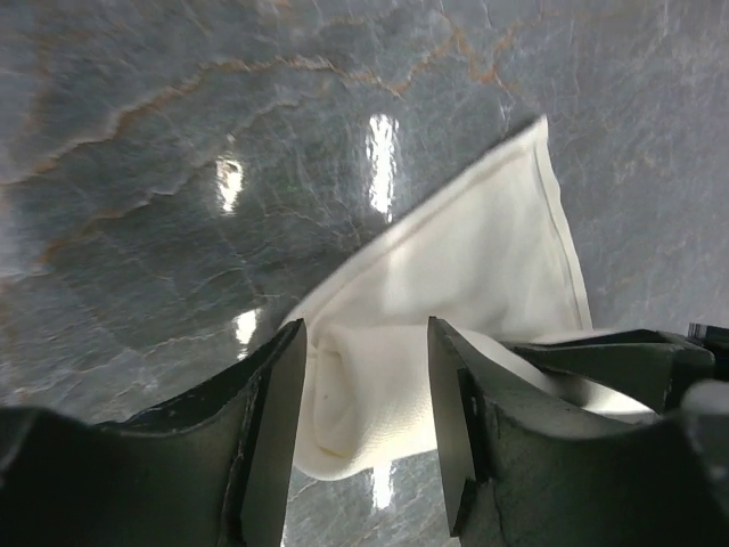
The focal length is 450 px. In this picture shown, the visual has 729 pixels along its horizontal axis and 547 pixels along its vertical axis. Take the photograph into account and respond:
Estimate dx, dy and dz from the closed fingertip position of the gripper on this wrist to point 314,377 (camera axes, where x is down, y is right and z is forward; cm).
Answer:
(2.2, -2.1, 2.8)

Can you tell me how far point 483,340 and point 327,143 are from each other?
118 millimetres

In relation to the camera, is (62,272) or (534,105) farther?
(534,105)

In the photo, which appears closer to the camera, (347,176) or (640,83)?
(347,176)

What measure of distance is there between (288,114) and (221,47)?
0.03m

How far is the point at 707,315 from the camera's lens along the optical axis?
1.514 ft

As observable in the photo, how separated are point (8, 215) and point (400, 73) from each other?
5.21 inches

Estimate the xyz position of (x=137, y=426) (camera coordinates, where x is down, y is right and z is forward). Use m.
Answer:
(0.022, -0.035, 0.065)

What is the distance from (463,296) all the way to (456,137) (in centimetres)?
7.8

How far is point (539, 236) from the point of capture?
248 millimetres

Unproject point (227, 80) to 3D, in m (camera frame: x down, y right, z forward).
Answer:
(-0.059, -0.043, 0.134)

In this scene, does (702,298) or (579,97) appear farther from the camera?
(702,298)

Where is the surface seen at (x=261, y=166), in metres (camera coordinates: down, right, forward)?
(-0.036, -0.036, 0.148)

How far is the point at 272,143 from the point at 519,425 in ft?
0.39

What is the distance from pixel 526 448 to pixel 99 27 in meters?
0.14

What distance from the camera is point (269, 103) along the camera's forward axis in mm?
143

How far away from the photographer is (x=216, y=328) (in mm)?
155

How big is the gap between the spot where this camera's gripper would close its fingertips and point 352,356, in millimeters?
26

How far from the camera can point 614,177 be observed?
0.906ft

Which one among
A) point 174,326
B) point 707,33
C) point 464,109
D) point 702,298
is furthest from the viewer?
point 702,298

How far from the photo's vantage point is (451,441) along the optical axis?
10.7 centimetres

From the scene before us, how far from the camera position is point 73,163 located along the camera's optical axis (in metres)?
0.12

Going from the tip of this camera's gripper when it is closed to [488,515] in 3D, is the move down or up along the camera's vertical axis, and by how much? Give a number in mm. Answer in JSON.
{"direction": "down", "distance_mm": 22}

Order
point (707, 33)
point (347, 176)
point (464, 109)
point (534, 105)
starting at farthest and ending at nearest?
point (707, 33) > point (534, 105) > point (464, 109) > point (347, 176)

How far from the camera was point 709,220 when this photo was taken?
388 millimetres

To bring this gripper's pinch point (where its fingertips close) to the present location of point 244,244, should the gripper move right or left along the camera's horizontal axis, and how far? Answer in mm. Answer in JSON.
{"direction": "left", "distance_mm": 41}

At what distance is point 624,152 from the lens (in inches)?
10.82
